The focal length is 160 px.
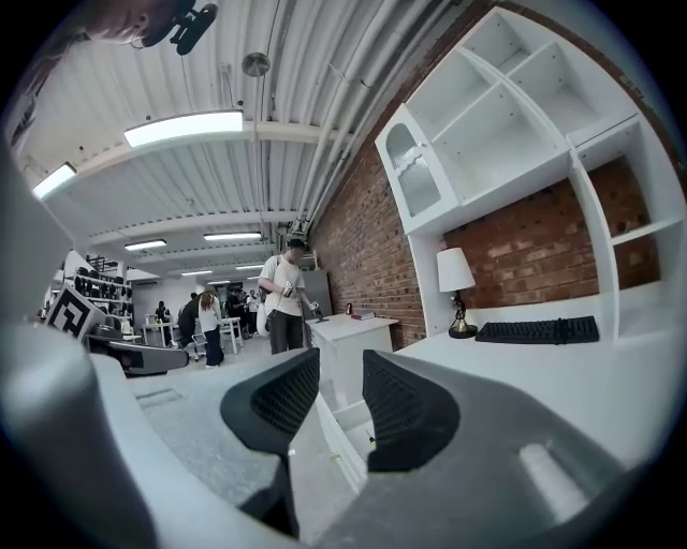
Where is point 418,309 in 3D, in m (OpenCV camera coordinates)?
(0.557, 0.268, 1.102)

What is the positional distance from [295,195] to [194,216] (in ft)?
6.886

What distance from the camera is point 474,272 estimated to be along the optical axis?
2.322 feet

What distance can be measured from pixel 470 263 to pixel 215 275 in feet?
18.418

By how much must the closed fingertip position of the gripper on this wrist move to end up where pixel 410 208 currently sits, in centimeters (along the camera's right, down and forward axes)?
(33.1, -35.4, 59.2)

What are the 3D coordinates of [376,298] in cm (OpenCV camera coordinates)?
(34.3, 25.8, 157.5)

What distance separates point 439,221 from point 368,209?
1009 mm

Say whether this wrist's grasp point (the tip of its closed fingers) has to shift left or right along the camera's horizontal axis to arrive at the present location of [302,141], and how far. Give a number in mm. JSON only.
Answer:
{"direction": "left", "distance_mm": 421}

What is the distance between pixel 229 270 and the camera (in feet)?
13.603

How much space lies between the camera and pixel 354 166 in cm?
167.0

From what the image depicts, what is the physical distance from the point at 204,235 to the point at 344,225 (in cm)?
280.1

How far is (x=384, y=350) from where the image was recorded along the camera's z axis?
118.9 cm

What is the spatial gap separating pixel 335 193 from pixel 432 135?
184.9 cm

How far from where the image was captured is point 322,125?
4.808ft

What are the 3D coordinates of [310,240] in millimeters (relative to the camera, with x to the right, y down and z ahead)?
(-728, -756, 3753)

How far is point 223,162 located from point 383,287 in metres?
2.536

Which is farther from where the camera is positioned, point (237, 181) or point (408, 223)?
point (237, 181)

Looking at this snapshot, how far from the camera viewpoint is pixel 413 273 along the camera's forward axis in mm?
1113

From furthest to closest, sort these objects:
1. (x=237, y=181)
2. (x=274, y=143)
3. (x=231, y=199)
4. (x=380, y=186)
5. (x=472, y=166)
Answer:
(x=231, y=199)
(x=237, y=181)
(x=274, y=143)
(x=380, y=186)
(x=472, y=166)

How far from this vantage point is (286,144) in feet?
5.422

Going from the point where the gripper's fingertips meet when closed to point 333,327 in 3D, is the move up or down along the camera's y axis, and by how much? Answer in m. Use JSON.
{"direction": "down", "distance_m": 0.447}

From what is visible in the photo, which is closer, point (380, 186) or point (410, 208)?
point (410, 208)

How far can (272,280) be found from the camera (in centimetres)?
165.0

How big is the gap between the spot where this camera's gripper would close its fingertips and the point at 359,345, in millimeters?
1132

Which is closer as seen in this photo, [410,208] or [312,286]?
[410,208]

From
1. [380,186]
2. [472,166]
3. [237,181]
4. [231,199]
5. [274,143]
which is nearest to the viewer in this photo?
[472,166]

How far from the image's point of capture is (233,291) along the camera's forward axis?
4.148 m
